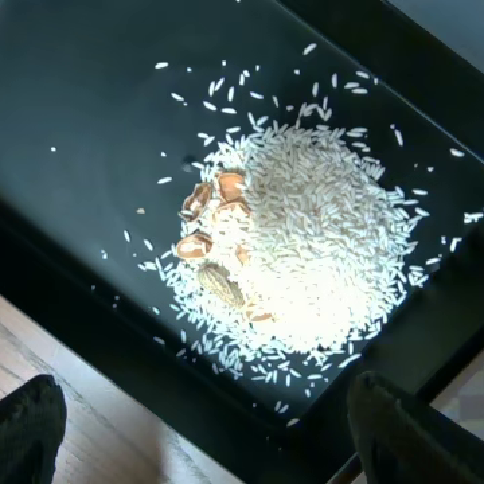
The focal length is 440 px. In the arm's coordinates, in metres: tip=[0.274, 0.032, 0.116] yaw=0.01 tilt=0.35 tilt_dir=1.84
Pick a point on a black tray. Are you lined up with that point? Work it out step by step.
Black tray: pixel (24, 207)
Spot straight below the gripper: (223, 283)
Gap right in the image ≈ -0.104 m
Gap up in the image ≈ 0.035 m
Image right, in the arm's axes = (cos(yaw), sin(yaw)) = (cos(0.01), sin(0.01)) = (1.000, 0.010)
Image up, in the arm's axes = (-sin(yaw), cos(yaw)) = (-0.010, 1.000)
Move = gap right × image right + gap up × image up = -0.104 × (1.000, 0.010) + 0.035 × (-0.010, 1.000) = (-0.104, 0.034) m
Goal = tip + move = (0.274, 0.032) + (-0.104, 0.034) = (0.170, 0.066) m
Length of the move = √((-0.104)² + 0.034²) = 0.109 m
Lined up (within 0.02 m)? 0.109 ≥ 0.02, so no
